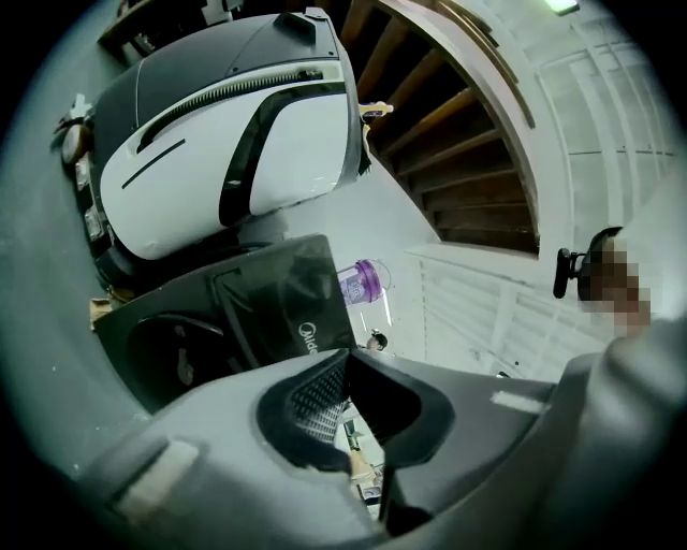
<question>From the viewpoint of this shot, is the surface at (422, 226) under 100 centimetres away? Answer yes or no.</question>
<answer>No.</answer>
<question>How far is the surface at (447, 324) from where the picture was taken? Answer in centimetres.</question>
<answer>252.1 centimetres.</answer>
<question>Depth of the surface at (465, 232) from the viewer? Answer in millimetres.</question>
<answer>1675 millimetres.</answer>
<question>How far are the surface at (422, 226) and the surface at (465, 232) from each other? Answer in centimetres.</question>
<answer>54.7 centimetres.</answer>
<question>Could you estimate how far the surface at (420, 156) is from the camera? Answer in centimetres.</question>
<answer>120.7 centimetres.</answer>
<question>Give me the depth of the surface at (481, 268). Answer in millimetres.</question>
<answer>1414 millimetres.</answer>
